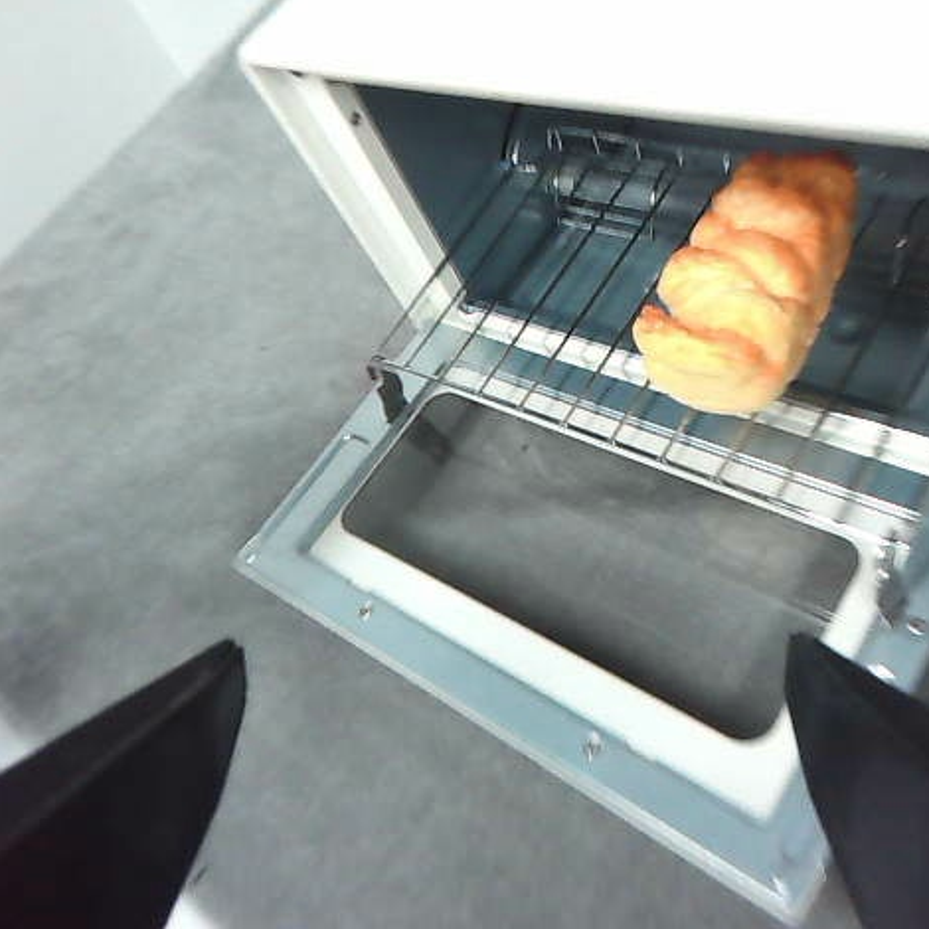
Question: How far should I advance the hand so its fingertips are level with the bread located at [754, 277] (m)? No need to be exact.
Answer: 0.20

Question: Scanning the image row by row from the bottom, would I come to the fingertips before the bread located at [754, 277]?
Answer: yes

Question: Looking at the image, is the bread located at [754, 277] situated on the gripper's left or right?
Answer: right

